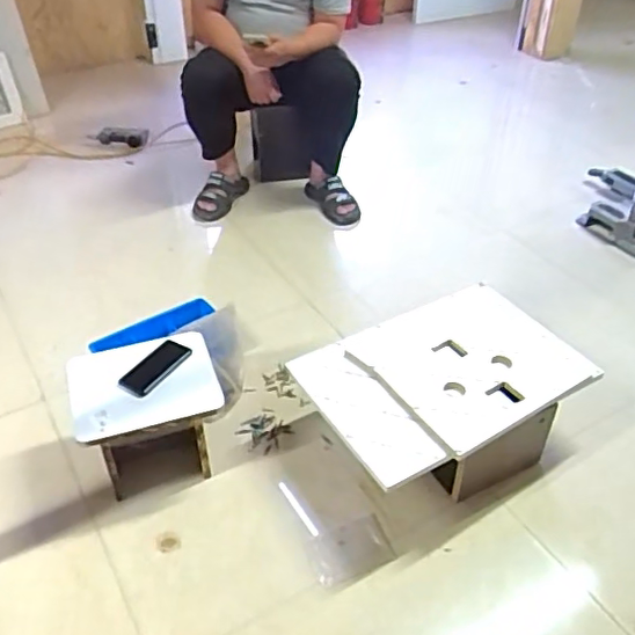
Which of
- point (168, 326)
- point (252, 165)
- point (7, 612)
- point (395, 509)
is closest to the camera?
point (7, 612)

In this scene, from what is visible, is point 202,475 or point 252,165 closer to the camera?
point 202,475

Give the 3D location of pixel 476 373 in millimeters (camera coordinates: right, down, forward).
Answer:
(359, 127, 1513)

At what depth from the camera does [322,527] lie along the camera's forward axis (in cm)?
146.9

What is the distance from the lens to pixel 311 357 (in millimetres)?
1564

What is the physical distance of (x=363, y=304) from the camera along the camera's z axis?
2145 millimetres

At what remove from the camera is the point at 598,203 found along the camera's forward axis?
246.2 centimetres

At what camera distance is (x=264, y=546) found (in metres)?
1.445

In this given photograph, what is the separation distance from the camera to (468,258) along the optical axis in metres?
2.346

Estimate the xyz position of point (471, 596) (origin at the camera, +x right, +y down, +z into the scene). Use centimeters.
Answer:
(30.9, 56.0, 135.0)

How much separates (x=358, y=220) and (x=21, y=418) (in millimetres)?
1354

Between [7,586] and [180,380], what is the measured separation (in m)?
0.538

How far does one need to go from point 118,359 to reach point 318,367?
0.460 metres

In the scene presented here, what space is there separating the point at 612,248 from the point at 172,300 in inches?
58.28

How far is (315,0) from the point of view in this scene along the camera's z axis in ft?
7.608

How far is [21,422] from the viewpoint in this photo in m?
1.689

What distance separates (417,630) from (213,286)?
47.73 inches

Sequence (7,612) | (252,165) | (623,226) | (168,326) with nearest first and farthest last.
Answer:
(7,612) → (168,326) → (623,226) → (252,165)

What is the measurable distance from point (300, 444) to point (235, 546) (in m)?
0.298

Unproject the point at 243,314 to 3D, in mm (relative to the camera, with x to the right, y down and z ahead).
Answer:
(-225, -9, 2056)

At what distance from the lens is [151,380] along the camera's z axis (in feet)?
4.863

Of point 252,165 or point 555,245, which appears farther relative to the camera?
point 252,165

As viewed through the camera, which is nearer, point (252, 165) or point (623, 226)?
point (623, 226)
